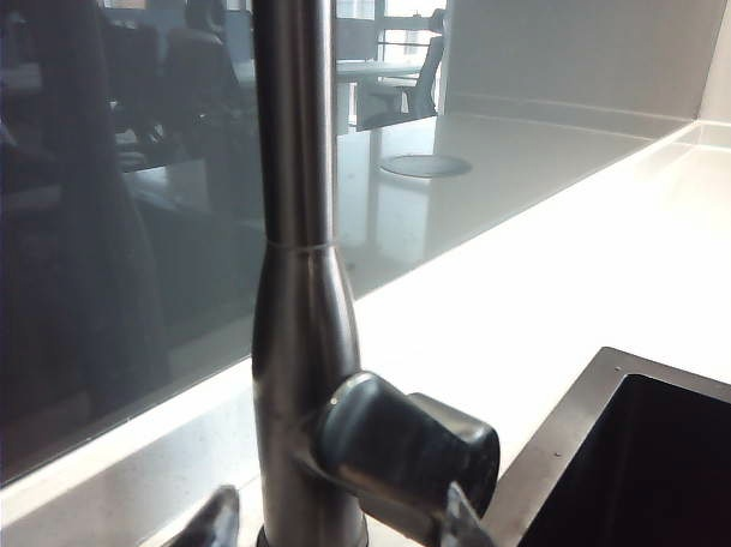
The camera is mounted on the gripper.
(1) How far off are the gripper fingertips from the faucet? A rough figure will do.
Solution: about 6 centimetres
